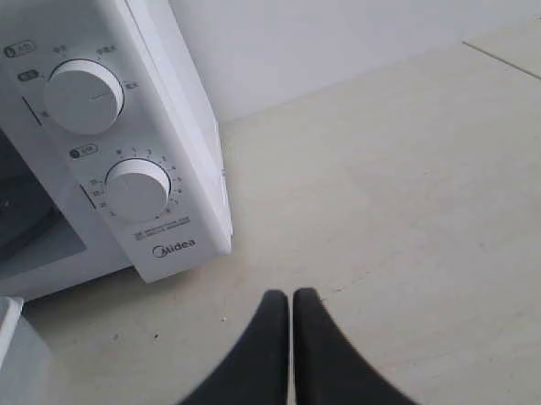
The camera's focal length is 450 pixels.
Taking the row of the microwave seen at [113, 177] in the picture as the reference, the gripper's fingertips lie below it.
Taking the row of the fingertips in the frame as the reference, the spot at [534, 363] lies below it.
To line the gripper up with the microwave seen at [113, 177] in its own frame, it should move 12.3 centimetres to the left and 2.5 centimetres down.
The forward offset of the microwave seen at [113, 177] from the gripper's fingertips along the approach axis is 20.6 centimetres.
